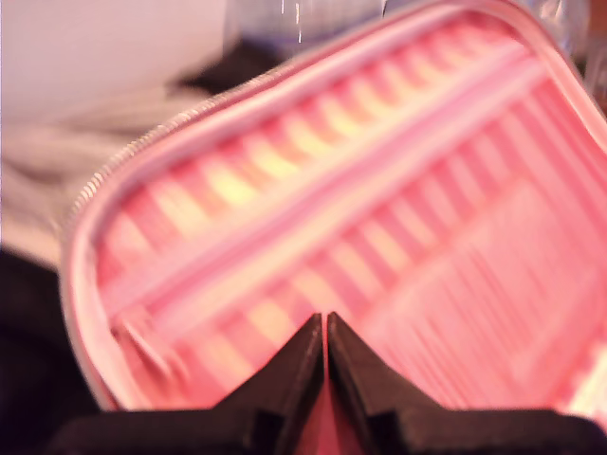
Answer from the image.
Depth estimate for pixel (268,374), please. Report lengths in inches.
About 3.6 in
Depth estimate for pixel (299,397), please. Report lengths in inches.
About 3.4 in
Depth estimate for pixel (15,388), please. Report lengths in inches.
About 9.2 in
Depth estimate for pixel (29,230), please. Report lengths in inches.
About 10.3 in
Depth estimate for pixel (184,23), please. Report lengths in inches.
About 17.5 in
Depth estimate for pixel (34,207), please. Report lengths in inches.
About 10.9 in
